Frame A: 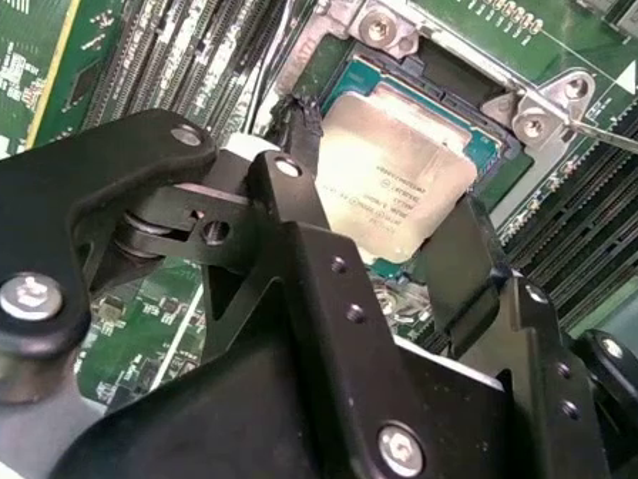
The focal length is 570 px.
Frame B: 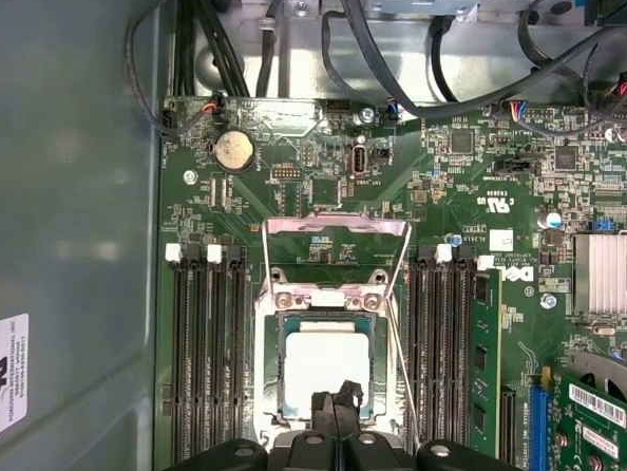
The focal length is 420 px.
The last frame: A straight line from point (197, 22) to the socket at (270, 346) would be 7.4 inches long.
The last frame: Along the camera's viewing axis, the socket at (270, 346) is 8.7 inches out.
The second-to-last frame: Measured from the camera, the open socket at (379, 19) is 5.0 inches away.
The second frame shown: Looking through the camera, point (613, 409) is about 6.8 inches away.
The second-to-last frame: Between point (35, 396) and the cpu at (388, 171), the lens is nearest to point (35, 396).
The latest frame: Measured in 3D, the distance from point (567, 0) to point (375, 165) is 5.8 inches.
